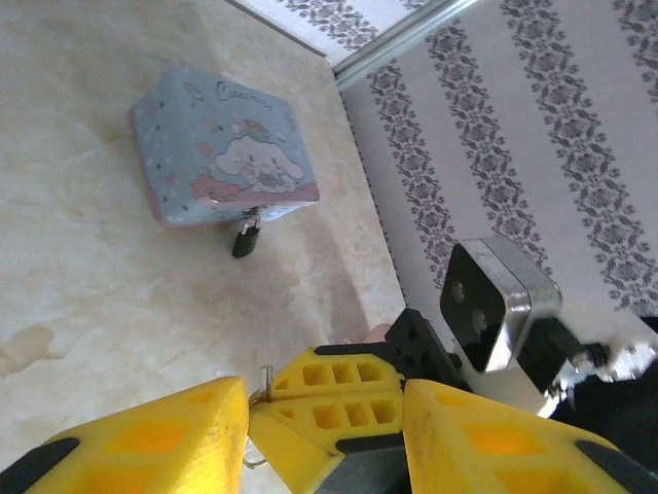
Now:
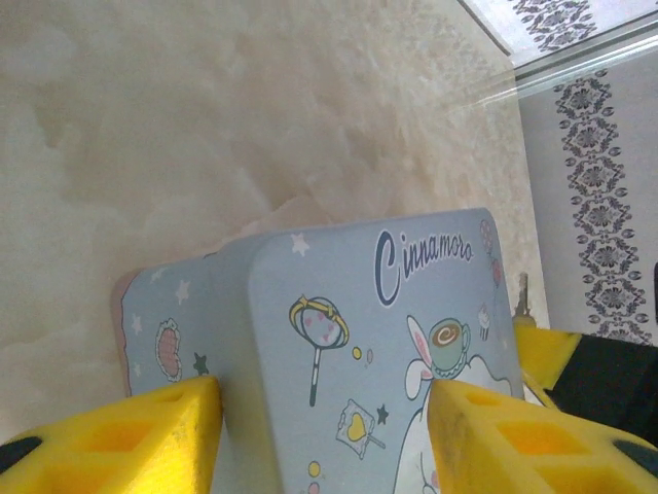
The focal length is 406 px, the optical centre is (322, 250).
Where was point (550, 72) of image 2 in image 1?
[361, 63]
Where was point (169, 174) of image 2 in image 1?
[34, 123]
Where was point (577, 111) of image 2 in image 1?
[384, 90]
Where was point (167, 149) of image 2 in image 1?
[31, 111]
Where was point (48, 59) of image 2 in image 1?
out of view
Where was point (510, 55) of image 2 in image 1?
[326, 56]
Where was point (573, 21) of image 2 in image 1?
[358, 26]
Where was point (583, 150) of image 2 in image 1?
[393, 117]
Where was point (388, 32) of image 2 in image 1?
[190, 46]
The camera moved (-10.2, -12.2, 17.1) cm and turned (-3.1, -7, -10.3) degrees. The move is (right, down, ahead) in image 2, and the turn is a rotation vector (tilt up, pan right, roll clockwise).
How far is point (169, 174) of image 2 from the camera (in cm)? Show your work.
Same point in image 1: (34, 123)
Lens distortion: small
Corrected for the turn = (34, 123) rotated by (3.1, 7, 10.3) degrees = (125, 65)
Parallax in y = 65 - 174 = -109 px
Pixels from centre = 65 - 250 = -185 px
Depth = (focal length * move down - pixels from centre * move ahead) / parallax = (406 * (-12.2) - (-185) * 17.1) / (-109) = (-4953.2 - (-3163.5)) / (-109) = -1789.7 / (-109) = 16.4 cm
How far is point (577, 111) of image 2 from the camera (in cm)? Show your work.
Same point in image 1: (384, 90)
Lens distortion: small
Corrected for the turn = (384, 90) rotated by (3.1, 7, 10.3) degrees = (469, 78)
Parallax in x = 469 - 577 = -108 px
Pixels from centre = 469 - 322 = 147 px
Depth = (focal length * move right - pixels from centre * move ahead) / parallax = (406 * (-10.2) - 147 * 17.1) / (-108) = (-4141.2 - 2513.7) / (-108) = -6654.9 / (-108) = 61.6 cm
